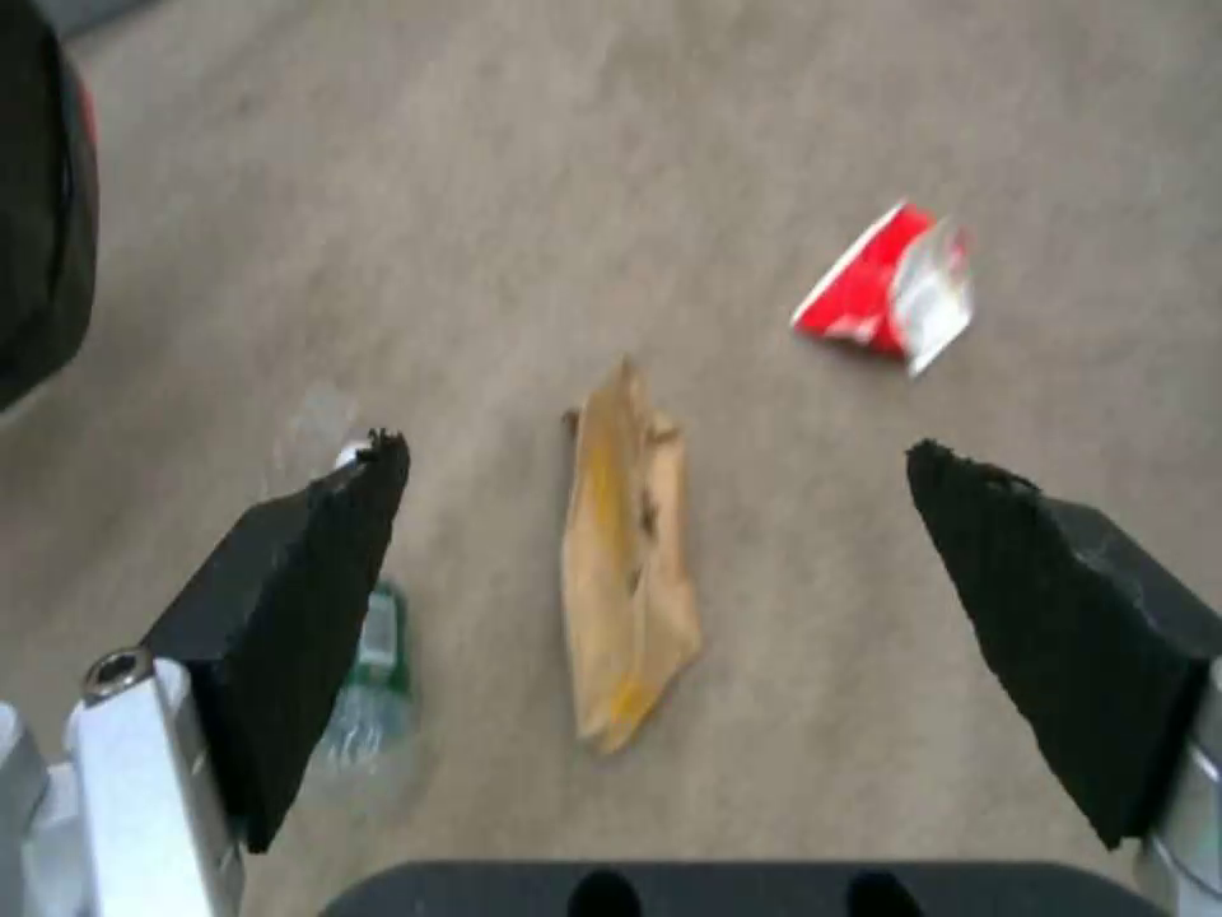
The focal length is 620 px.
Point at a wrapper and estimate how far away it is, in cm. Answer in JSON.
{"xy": [629, 573], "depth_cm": 36.9}
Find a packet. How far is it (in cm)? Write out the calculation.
Location: (891, 287)
Edge pixels: (856, 345), (958, 230)
Size in the image = √((958 − 856)² + (345 − 230)²) = 154 px
Physical size ≈ 13.1 cm
Distance from the camera = focal length × physical size ÷ size in the image = 620 × 13.1 ÷ 154 = 52.7 cm
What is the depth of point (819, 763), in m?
0.372
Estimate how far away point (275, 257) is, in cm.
53.6
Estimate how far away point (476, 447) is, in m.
0.460
